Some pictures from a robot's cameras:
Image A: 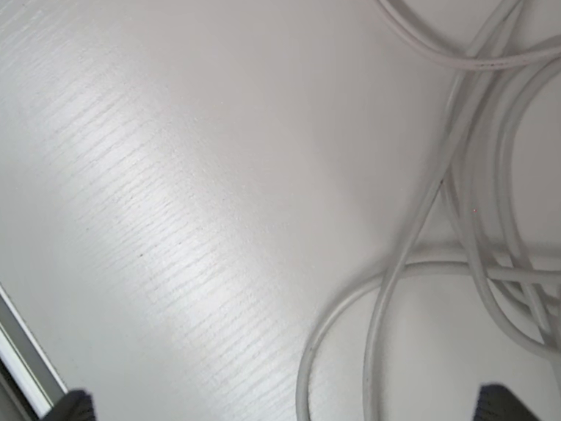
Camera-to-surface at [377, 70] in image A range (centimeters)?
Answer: 19.6
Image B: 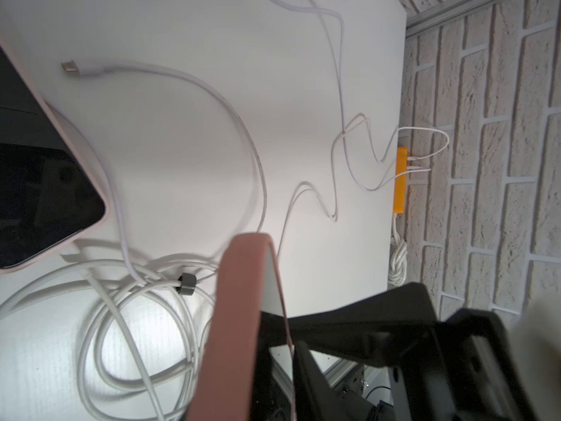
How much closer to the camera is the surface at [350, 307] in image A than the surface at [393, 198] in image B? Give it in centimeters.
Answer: 38.8
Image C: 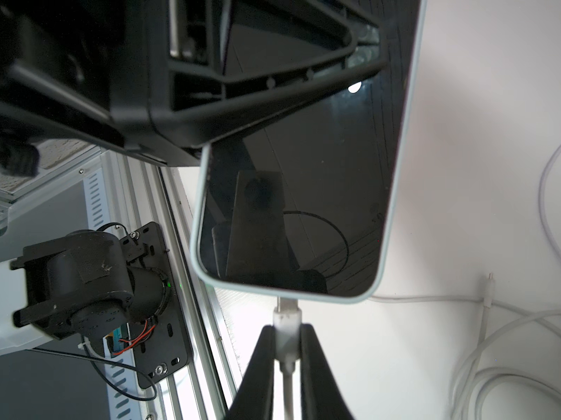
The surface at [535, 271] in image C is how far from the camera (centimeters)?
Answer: 25.3
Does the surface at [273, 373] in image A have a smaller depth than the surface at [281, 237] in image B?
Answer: Yes
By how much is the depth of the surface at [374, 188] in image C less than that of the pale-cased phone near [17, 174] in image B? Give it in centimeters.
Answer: 5.8
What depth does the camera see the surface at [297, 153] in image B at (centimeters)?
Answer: 33.5
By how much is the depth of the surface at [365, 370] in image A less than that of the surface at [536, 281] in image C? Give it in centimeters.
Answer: 3.4
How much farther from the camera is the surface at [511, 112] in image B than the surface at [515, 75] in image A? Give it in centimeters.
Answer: 31.0
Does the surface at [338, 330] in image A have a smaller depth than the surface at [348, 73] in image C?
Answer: No
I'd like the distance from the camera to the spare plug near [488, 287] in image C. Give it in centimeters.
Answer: 25.8
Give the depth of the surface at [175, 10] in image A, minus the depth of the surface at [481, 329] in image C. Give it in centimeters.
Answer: -4.8
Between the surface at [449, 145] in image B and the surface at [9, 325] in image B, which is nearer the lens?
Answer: surface at [9, 325] in image B
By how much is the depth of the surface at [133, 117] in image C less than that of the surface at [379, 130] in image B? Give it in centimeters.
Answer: 45.7
